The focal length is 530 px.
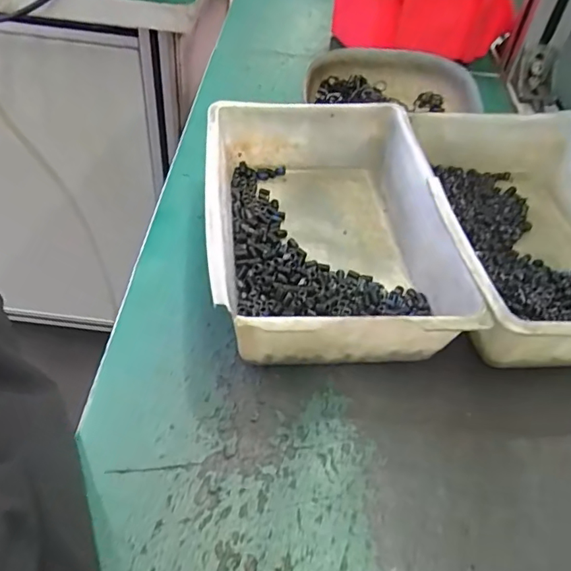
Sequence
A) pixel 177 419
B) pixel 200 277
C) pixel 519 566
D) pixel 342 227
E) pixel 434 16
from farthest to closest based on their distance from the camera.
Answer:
pixel 434 16
pixel 342 227
pixel 200 277
pixel 177 419
pixel 519 566

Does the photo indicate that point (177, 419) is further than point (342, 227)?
No

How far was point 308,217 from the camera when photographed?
0.376 meters

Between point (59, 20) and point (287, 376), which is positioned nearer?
point (287, 376)

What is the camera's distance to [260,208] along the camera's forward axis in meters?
0.370

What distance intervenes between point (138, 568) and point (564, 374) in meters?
0.243

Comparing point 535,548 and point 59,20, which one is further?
point 59,20

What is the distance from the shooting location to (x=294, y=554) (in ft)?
0.751

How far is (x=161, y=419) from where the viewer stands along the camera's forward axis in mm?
268

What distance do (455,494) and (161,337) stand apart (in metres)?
0.176

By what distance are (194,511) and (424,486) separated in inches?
4.30

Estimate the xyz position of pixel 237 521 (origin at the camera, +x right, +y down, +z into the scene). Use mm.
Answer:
(-22, 106, 236)

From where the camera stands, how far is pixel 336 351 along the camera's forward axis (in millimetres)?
279

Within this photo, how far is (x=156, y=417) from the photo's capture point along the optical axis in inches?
10.56

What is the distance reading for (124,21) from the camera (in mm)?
592

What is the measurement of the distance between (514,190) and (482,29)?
0.247 metres

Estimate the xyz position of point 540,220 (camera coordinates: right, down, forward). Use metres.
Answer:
(0.185, -0.047, 0.381)

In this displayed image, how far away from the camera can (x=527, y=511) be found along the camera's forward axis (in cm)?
24.7

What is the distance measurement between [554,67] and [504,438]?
38.6 cm

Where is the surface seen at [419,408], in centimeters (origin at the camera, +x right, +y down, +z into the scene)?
(7.2, 6.6, 28.1)

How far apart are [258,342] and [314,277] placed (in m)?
0.076

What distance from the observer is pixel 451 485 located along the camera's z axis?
0.254 metres

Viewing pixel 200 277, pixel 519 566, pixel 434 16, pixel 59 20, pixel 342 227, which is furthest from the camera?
pixel 59 20
